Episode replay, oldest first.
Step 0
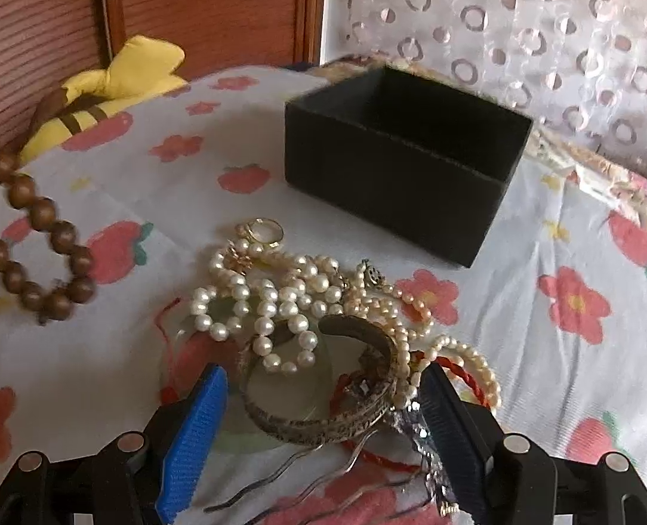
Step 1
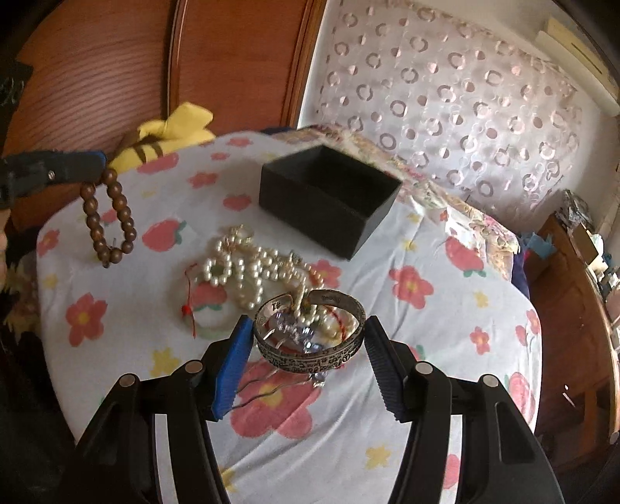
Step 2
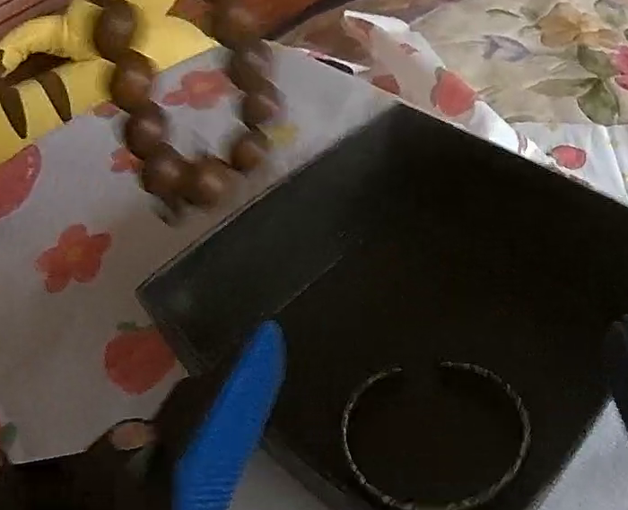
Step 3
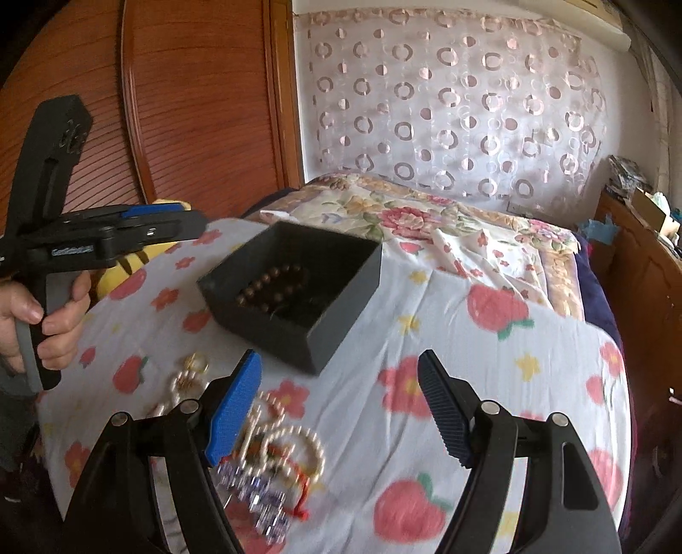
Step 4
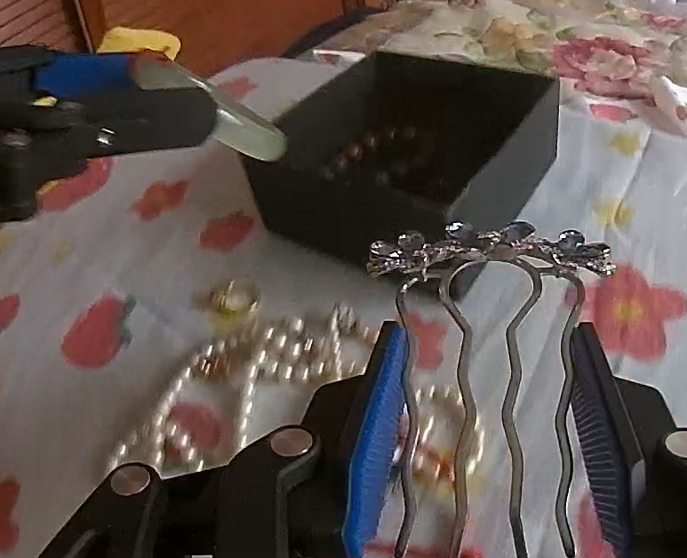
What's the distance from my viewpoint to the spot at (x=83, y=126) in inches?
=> 5.3 inches.
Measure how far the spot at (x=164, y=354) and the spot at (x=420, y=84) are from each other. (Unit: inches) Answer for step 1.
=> 83.1 inches.
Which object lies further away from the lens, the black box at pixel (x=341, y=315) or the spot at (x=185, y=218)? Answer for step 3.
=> The black box at pixel (x=341, y=315).
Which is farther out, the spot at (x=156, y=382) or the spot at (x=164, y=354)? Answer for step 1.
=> The spot at (x=164, y=354).
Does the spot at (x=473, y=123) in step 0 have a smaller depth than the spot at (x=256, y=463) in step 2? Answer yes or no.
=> No.
